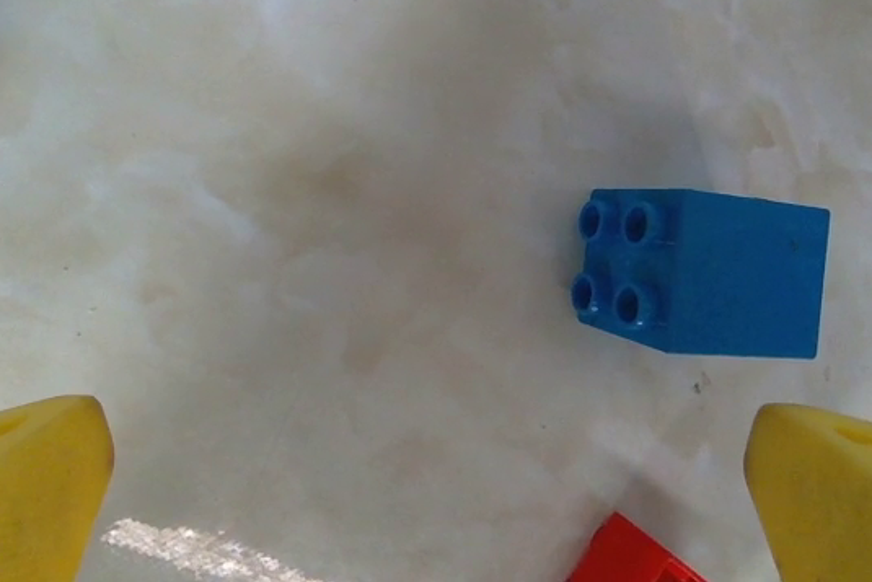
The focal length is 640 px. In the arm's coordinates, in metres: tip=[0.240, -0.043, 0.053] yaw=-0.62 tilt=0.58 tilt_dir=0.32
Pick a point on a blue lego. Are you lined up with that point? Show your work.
Blue lego: at (688, 271)
Where the gripper would land: (354, 364)
Gap right in the image ~ 0.056 m
Gap up in the image ~ 0.021 m
Image right, in the arm's axes = (cos(yaw), sin(yaw)) = (cos(-0.62), sin(-0.62)) = (0.814, -0.581)
Image up, in the arm's axes = (-sin(yaw), cos(yaw)) = (0.581, 0.814)
Move = gap right * image right + gap up * image up = 0.056 * (0.814, -0.581) + 0.021 * (0.581, 0.814) = (0.058, -0.015) m
New position = tip + move = (0.240, -0.043) + (0.058, -0.015) = (0.298, -0.058) m
Distance to move = sqrt(0.058**2 + (-0.015)**2) = 0.060 m
Lined up (within 0.02 m)? 0.060 >= 0.02, so no
